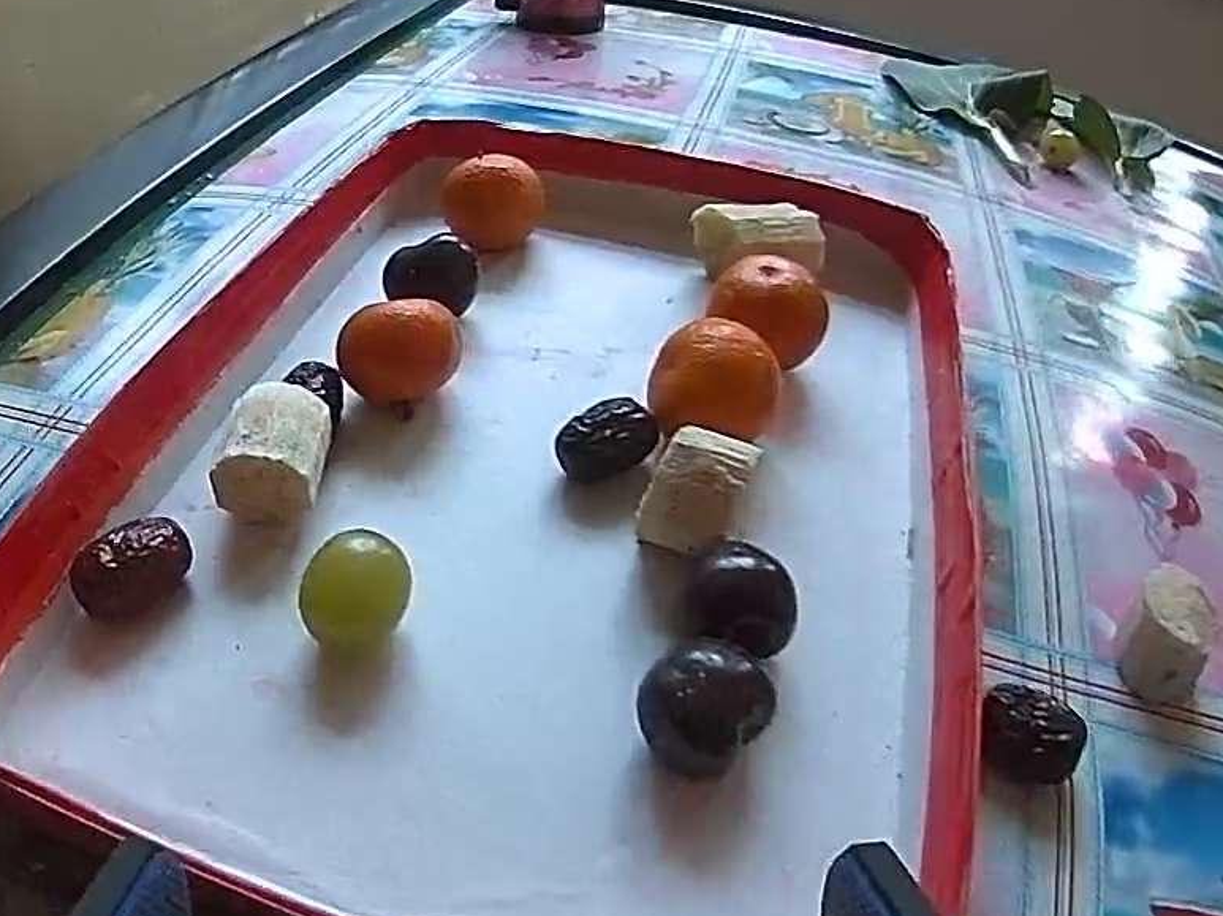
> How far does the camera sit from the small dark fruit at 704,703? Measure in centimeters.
Roughly 18.1cm
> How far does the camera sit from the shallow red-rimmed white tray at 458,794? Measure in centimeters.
Roughly 18.9cm
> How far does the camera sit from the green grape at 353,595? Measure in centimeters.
Roughly 19.9cm
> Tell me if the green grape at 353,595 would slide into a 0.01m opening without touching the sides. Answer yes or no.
No
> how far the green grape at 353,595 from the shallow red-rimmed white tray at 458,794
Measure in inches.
Roughly 1.8in
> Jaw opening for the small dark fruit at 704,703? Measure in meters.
Roughly 0.027m
